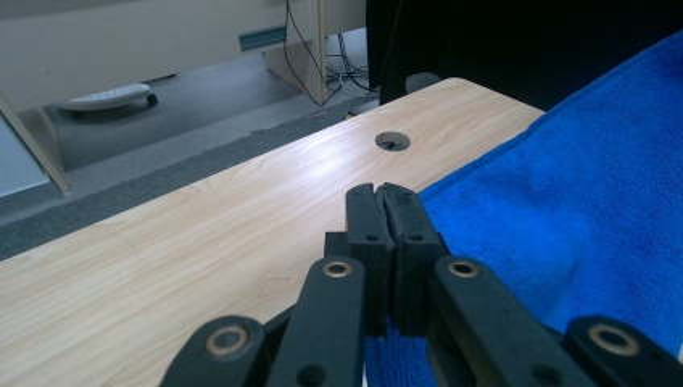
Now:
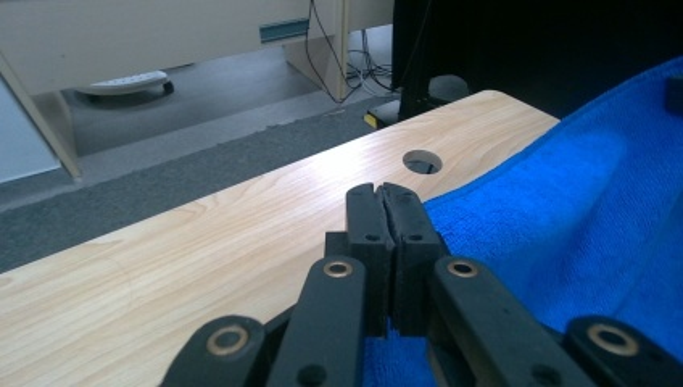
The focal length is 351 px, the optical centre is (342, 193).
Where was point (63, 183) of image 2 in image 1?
[52, 197]
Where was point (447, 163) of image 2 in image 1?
[414, 141]
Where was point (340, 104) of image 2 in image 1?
[322, 106]
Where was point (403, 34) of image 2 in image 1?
[377, 35]
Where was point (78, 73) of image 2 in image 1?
[63, 88]
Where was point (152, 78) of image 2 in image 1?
[135, 91]
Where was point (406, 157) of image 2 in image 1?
[378, 138]
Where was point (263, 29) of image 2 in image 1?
[242, 38]
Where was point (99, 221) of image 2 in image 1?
hidden
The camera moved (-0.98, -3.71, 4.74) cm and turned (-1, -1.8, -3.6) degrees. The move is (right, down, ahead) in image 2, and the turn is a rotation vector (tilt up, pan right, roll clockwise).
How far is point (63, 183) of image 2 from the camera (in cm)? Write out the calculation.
Match in image 1: (52, 197)
Lens distortion: small
With the camera's turn undone = (52, 197) rotated by (1, 1.8, 3.6) degrees = (70, 173)
Shift in y = 173 - 183 = -10 px
Pixels from centre = 173 - 193 = -20 px
Depth = (focal length * move down - pixels from centre * move ahead) / shift = (351 * (-3.71) - (-20) * 4.74) / (-10) = (-1302.21 - (-94.8)) / (-10) = -1207.41 / (-10) = 120.7 cm
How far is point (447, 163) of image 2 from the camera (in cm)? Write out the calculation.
Match in image 1: (414, 141)
Lens distortion: small
With the camera's turn undone = (414, 141) rotated by (1, 1.8, 3.6) degrees = (429, 139)
Shift in y = 139 - 163 = -24 px
Pixels from centre = 139 - 193 = -54 px
Depth = (focal length * move down - pixels from centre * move ahead) / shift = (351 * (-3.71) - (-54) * 4.74) / (-24) = (-1302.21 - (-255.96)) / (-24) = -1046.25 / (-24) = 43.6 cm
